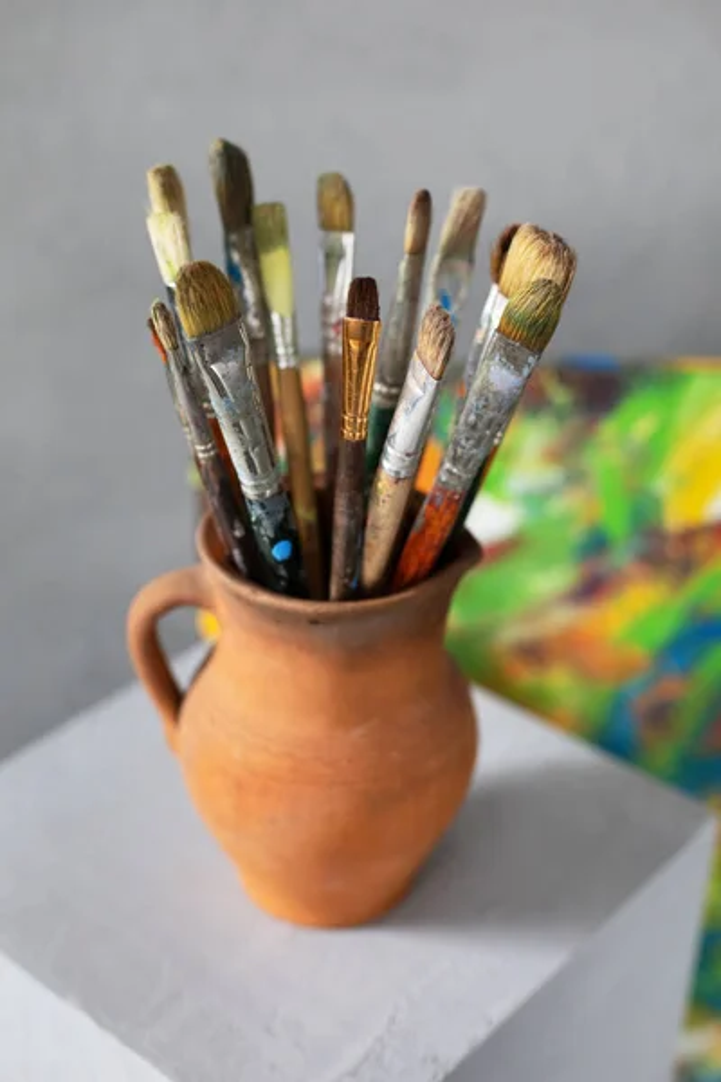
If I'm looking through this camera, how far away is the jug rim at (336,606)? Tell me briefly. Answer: I'd estimate 26.8 inches.
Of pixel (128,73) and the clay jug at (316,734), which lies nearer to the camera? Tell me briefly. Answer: That would be the clay jug at (316,734).
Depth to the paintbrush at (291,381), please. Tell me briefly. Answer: The camera is 28.5 inches from the paintbrush at (291,381).
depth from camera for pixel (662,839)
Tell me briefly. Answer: Close to 32.7 inches.
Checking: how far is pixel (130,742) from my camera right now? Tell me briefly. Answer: 34.3 inches from the camera.
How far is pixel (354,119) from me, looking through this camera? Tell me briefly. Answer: I'd estimate 36.9 inches.
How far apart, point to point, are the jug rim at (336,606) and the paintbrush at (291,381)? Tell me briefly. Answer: I'd say 3.8 inches.
